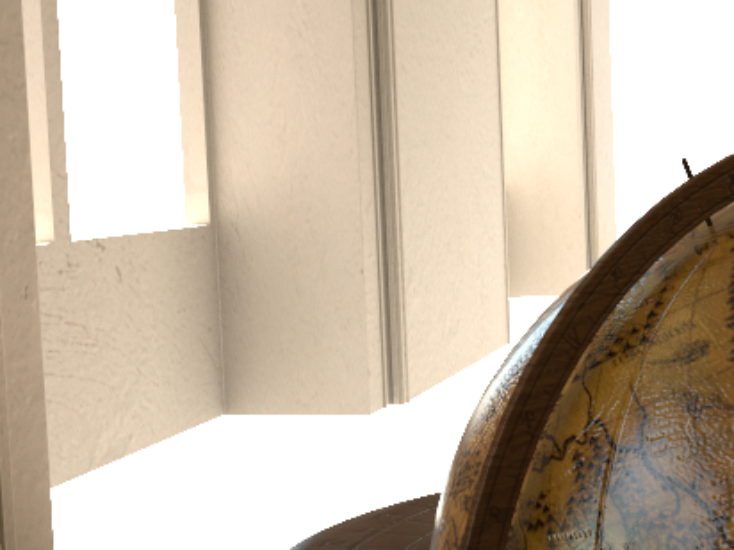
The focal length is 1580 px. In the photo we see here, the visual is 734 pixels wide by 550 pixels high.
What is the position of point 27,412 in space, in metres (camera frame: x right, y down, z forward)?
(-1.15, 0.46, 5.33)

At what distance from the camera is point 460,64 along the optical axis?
11141 mm

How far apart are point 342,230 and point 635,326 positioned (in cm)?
770

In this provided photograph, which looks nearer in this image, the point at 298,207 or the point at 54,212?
the point at 54,212

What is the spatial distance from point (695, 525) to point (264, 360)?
8.09 metres

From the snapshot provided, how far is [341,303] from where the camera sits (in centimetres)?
916

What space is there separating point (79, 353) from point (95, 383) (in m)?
0.23

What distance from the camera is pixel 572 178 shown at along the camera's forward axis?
16627mm

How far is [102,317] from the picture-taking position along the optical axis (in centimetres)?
790

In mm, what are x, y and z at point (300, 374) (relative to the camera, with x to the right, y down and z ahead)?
(-393, 587, 9270)

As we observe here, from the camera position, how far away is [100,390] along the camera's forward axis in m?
7.86

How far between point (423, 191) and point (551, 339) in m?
8.67

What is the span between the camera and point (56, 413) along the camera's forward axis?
7415 mm

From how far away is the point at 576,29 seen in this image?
54.5ft

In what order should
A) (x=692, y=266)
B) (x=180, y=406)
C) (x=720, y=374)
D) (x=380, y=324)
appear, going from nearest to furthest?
(x=720, y=374), (x=692, y=266), (x=180, y=406), (x=380, y=324)

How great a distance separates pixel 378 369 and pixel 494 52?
3792mm

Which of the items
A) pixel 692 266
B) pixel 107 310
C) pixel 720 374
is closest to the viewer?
pixel 720 374

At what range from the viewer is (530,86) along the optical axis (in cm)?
1669

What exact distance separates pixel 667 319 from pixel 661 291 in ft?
0.15

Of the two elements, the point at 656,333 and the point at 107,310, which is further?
the point at 107,310

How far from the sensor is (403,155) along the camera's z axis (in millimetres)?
9650

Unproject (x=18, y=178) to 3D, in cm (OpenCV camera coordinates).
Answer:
(-117, -32, 532)

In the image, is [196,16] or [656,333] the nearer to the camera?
[656,333]
